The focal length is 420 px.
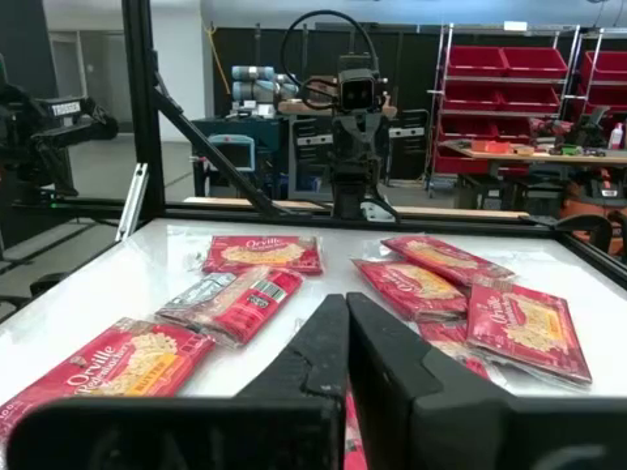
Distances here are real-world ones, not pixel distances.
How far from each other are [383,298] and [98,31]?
15.158ft

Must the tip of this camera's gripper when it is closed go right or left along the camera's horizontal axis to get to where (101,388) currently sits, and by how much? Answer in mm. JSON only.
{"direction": "left", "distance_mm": 168}

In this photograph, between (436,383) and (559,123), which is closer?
(436,383)

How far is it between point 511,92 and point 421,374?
14.124 feet

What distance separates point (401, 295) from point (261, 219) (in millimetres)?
349

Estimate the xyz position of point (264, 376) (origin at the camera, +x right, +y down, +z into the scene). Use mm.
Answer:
(-7, 21, 64)

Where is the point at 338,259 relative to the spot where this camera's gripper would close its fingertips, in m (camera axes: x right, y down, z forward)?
(0.029, 0.016, 0.506)

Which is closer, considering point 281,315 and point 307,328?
point 307,328

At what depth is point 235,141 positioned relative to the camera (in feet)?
8.597

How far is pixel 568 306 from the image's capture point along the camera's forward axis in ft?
1.560

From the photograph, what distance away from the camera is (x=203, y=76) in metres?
4.631

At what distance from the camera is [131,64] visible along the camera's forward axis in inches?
26.66

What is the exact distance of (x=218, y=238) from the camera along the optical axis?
2.070ft

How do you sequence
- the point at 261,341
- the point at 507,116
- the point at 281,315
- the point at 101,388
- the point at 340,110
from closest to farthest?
1. the point at 101,388
2. the point at 261,341
3. the point at 281,315
4. the point at 340,110
5. the point at 507,116

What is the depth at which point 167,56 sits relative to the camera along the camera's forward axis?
15.392 ft

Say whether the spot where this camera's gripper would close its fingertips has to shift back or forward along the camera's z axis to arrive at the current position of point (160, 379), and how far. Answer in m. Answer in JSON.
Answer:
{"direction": "forward", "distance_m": 0.217}

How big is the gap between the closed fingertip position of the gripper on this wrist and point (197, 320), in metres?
0.322

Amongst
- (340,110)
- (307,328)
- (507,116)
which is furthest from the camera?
(507,116)

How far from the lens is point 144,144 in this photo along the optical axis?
719mm

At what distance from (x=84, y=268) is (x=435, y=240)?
1.665 feet

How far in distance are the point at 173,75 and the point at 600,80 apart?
4195mm

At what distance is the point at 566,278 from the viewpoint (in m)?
0.577

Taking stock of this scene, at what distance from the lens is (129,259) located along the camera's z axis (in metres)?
0.584

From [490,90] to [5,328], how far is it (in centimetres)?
413.8

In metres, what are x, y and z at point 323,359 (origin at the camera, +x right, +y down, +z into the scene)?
(0.002, 0.020, 0.069)

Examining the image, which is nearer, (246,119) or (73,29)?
(246,119)

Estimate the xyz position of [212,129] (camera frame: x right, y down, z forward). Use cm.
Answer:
(-65.0, -67.3, 268.7)
